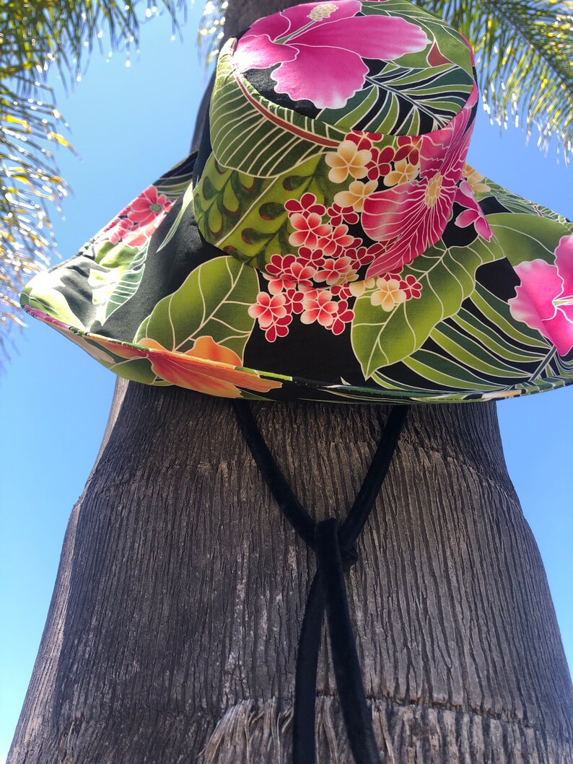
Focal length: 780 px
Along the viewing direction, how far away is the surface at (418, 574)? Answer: About 46.1 cm from the camera.
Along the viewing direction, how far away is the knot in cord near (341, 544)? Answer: About 45.5 cm from the camera.
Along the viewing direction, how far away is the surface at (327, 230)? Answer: About 49.5 cm from the camera.
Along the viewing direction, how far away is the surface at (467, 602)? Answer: About 45.3 cm from the camera.
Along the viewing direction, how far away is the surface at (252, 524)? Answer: About 47.9 cm from the camera.
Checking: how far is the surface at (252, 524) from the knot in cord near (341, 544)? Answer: About 5.9 cm apart.
